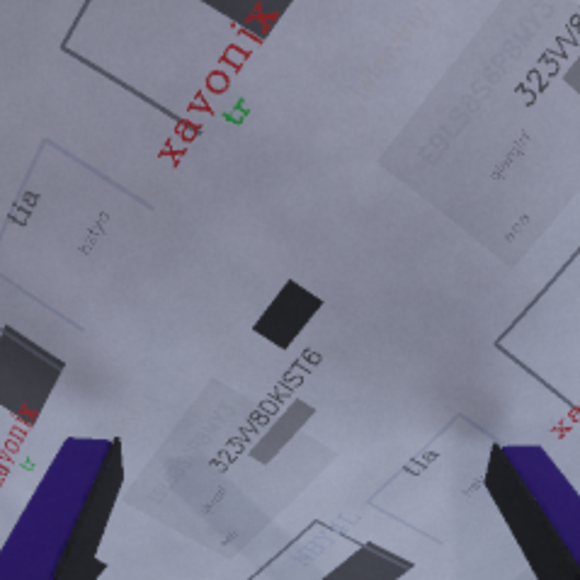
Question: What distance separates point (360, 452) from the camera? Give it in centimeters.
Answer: 12.6

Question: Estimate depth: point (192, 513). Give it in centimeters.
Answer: 13.7

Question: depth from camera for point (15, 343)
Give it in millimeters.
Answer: 121

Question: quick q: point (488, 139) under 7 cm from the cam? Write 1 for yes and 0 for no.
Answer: 0

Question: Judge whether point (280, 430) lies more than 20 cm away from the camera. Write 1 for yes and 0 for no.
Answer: 0

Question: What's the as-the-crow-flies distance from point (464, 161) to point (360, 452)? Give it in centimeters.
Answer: 6.6

